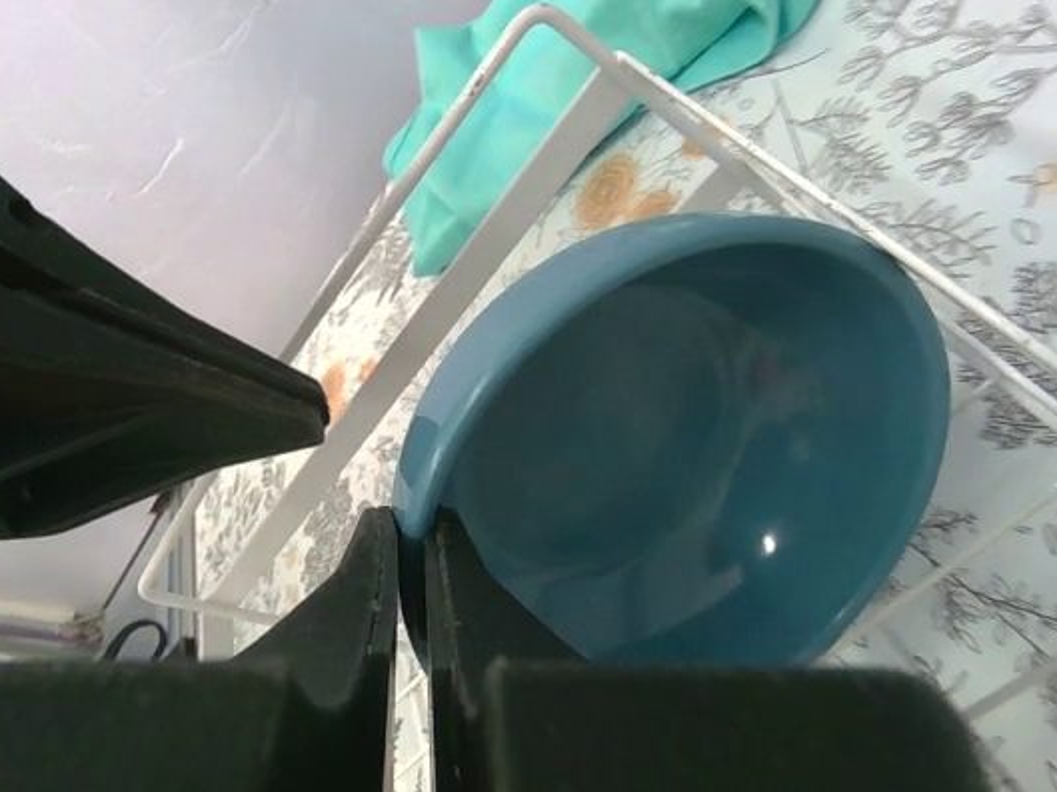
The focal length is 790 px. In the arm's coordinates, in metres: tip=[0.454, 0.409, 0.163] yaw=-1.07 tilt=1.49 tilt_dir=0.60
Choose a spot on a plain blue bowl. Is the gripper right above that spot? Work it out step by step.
Plain blue bowl: pixel (680, 437)
Going straight down, the gripper lands at: (644, 601)
Error right in the picture ≈ 0.025 m
Error up in the picture ≈ 0.029 m
Picture right, in the arm's axes = (cos(yaw), sin(yaw)) = (cos(-1.07), sin(-1.07)) = (0.480, -0.877)
Picture up, in the arm's axes = (-sin(yaw), cos(yaw)) = (0.877, 0.480)
Move = error right × picture right + error up × picture up = 0.025 × (0.480, -0.877) + 0.029 × (0.877, 0.480) = (0.037, -0.008) m
Target = tip + move = (0.454, 0.409) + (0.037, -0.008) = (0.491, 0.401) m
Length of the move = √(0.037² + (-0.008)²) = 0.038 m
Lined up (within 0.02 m)? 0.038 ≥ 0.02, so no
